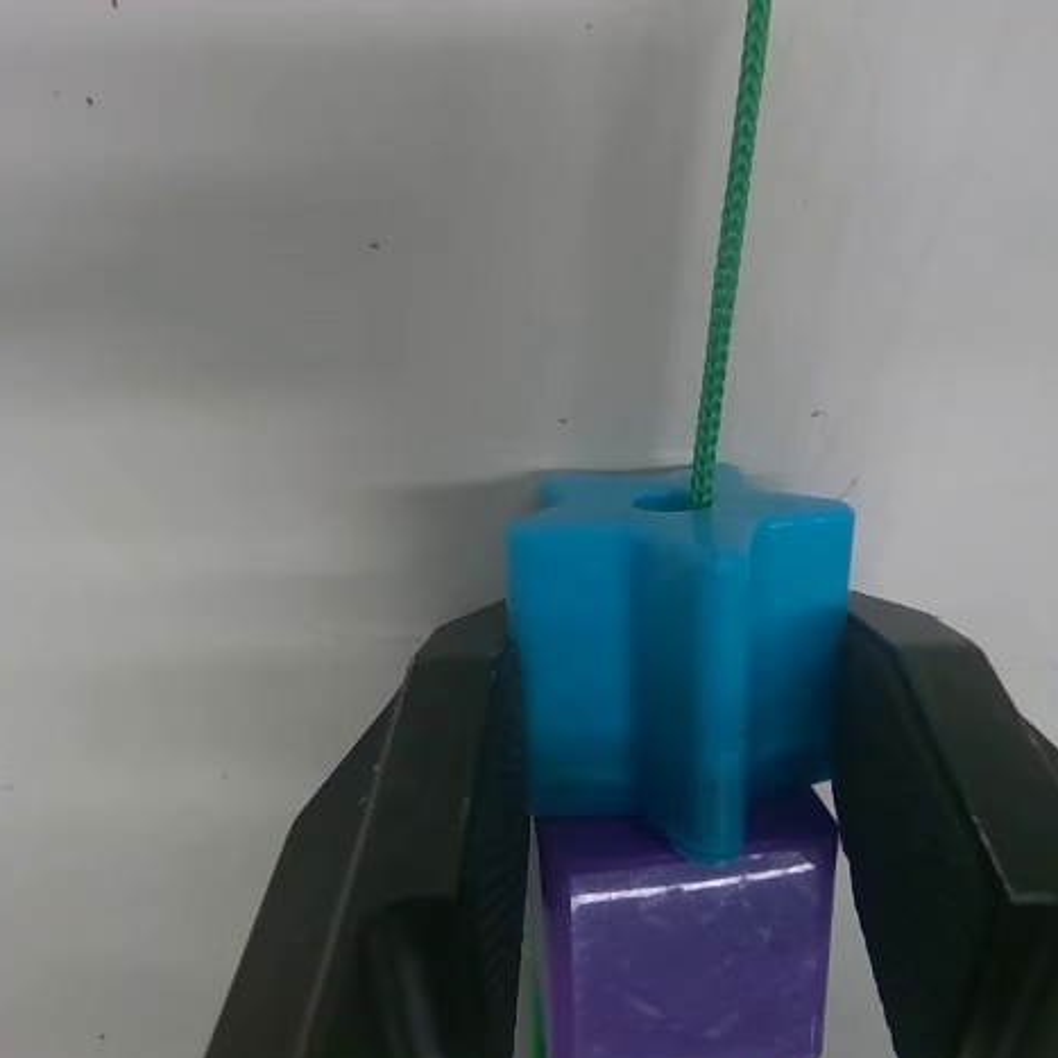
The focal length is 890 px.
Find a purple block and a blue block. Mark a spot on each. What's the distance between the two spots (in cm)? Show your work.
Purple block: at (687, 941), depth ≈ 8.3 cm
Blue block: at (676, 655), depth ≈ 7.8 cm
Difference across the image ≈ 2.7 cm
Depth difference = 8.3 - 7.8 = 0.5 cm
Straight-line distance = √(difference across the image² + depth difference²) = √(2.7² + 0.5²) = 2.7 cm
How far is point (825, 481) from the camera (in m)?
0.109
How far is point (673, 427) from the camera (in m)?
0.106
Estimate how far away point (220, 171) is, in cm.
9.3
